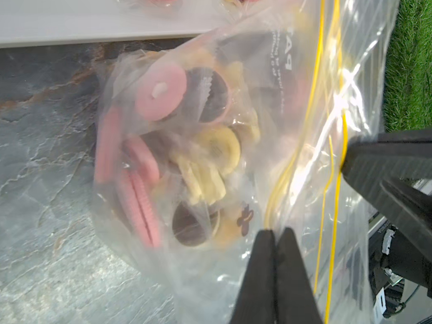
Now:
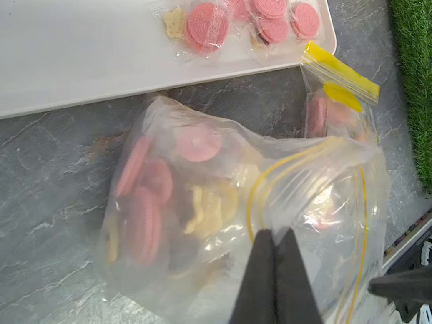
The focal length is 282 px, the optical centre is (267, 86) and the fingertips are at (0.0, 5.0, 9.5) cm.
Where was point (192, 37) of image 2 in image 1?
out of view
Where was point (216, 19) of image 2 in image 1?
out of view
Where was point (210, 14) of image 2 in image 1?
out of view
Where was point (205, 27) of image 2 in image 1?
out of view
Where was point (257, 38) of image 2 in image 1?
out of view
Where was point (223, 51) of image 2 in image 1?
[184, 1]
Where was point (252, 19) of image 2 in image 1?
out of view
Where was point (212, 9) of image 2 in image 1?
out of view
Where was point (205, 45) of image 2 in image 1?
out of view
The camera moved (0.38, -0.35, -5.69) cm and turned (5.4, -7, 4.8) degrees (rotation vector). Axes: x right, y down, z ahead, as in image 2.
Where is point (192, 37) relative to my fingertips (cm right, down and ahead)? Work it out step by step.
Same point in image 1: out of view, so can't triangulate
Estimated depth ≈ 28.5 cm
Right of the camera ≈ -7.6 cm
Down from the camera ≈ -4.7 cm
Offset = (right, down, depth) − fingertips = (-7.6, -4.7, 28.5) − (0.0, 5.0, 9.5) = (-7.6, -9.7, 19.0) cm
Would the fingertips close on that exact spot? no
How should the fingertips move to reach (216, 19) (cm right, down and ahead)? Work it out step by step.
Same point in image 1: out of view, so can't triangulate
Estimated depth ≈ 29.4 cm
Right of the camera ≈ -5.3 cm
Down from the camera ≈ -6.6 cm
Offset = (right, down, depth) − fingertips = (-5.3, -6.6, 29.4) − (0.0, 5.0, 9.5) = (-5.3, -11.6, 19.9) cm
Would the fingertips close on that exact spot? no
